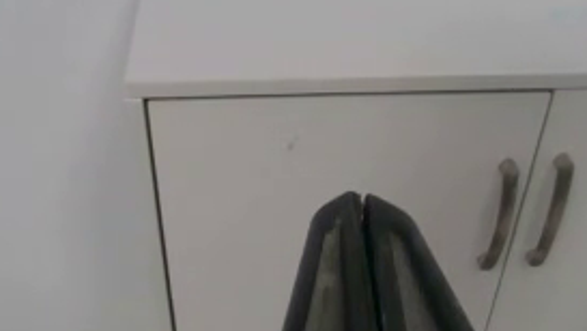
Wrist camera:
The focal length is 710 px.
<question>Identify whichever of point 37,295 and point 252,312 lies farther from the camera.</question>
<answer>point 37,295</answer>
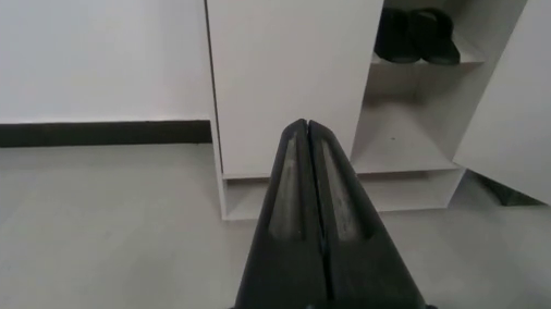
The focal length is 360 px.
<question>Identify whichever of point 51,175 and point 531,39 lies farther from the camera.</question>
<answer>point 51,175</answer>
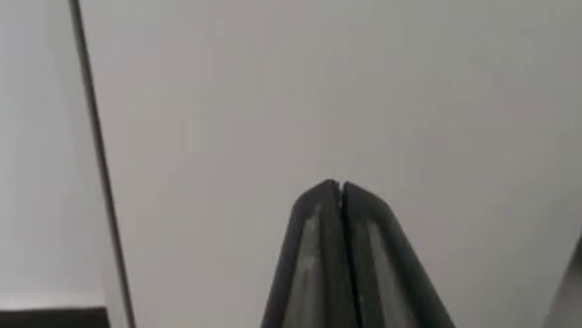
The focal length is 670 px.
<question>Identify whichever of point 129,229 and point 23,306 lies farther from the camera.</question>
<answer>point 23,306</answer>
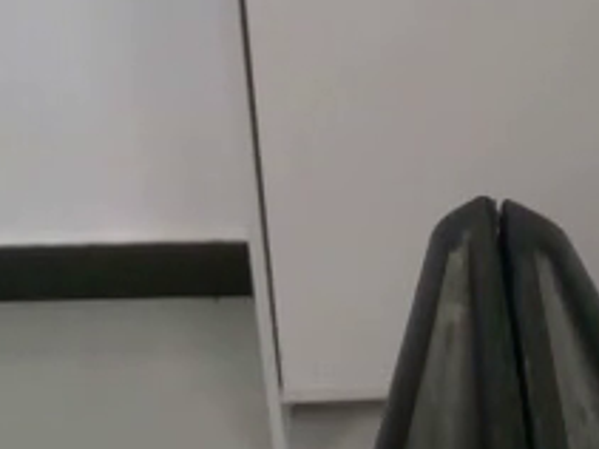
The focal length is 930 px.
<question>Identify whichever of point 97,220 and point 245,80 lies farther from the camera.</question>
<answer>point 97,220</answer>
